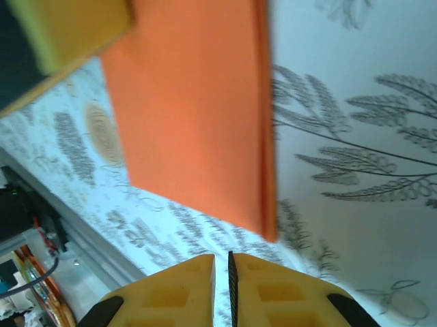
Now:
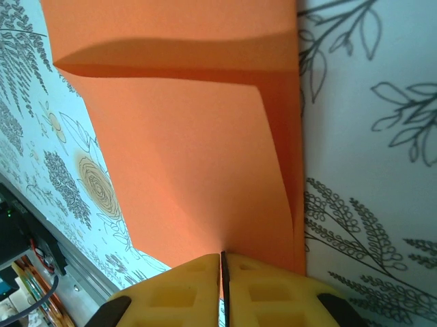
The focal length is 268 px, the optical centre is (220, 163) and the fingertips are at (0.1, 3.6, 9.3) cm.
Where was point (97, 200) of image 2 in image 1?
[102, 151]
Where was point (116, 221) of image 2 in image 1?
[119, 168]
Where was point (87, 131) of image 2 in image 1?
[96, 77]
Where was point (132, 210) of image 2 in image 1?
[133, 147]
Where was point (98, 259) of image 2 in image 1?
[100, 221]
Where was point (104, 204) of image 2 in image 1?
[108, 153]
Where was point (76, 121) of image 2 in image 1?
[87, 70]
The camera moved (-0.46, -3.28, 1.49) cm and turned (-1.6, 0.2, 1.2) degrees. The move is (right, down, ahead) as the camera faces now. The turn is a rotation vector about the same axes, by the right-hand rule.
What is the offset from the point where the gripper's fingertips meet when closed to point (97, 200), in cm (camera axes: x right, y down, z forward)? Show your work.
Match in image 1: (102, 151)
Lens distortion: small
Without the rotation = (102, 151) rotated by (1.6, -0.2, -1.2) degrees = (100, 146)
Parallax in y = 146 - 200 = -54 px
Pixels from centre = 146 - 163 = -17 px
Depth = (focal length * move down - pixels from centre * move ahead) / parallax = (268 * (-3.28) - (-17) * 1.49) / (-54) = (-879.04 - (-25.33)) / (-54) = -853.71 / (-54) = 15.8 cm
Right of the camera = (x - centre x) * depth / focal length = (97 - 220) * 15.8 / 268 = -7.3 cm
Down from the camera = (y - centre y) * depth / focal length = (200 - 163) * 15.8 / 268 = 2.2 cm
Offset = (right, down, depth) - fingertips = (-7.3, 2.2, 15.8) - (0.1, 3.6, 9.3) = (-7.4, -1.4, 6.5) cm
If I closed now, would that point be between the fingertips? no
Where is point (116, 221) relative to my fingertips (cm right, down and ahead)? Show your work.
Match in image 1: (119, 168)
Lens distortion: small
Without the rotation = (119, 168) rotated by (1.6, -0.2, -1.2) degrees = (118, 163)
Parallax in y = 163 - 221 = -58 px
Pixels from centre = 163 - 163 = 0 px
Depth = (focal length * move down - pixels from centre * move ahead) / parallax = (268 * (-3.28) - 0 * 1.49) / (-58) = (-879.04 - 0) / (-58) = -879.04 / (-58) = 15.2 cm
Right of the camera = (x - centre x) * depth / focal length = (116 - 220) * 15.2 / 268 = -5.9 cm
Down from the camera = (y - centre y) * depth / focal length = (221 - 163) * 15.2 / 268 = 3.3 cm
Offset = (right, down, depth) - fingertips = (-5.9, 3.3, 15.2) - (0.1, 3.6, 9.3) = (-6.0, -0.3, 5.9) cm
If I closed now, would that point be between the fingertips? no
